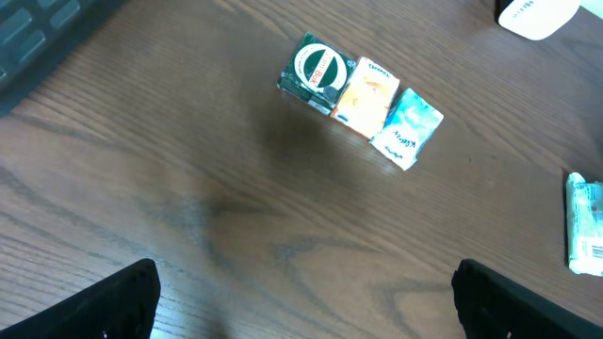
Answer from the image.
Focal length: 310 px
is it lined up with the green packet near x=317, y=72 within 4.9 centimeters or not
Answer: yep
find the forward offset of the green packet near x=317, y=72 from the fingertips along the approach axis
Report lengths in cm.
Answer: 24.8 centimeters
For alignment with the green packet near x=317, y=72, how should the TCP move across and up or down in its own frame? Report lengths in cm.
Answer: 1.4 centimeters to the right, 2.6 centimeters up
